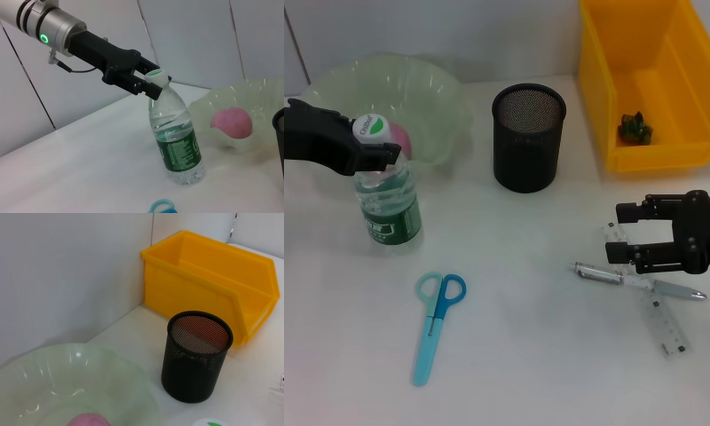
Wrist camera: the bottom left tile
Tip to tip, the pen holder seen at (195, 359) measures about 0.128 m.
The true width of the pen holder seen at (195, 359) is 0.075 m.
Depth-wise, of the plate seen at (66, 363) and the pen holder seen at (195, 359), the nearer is the pen holder.
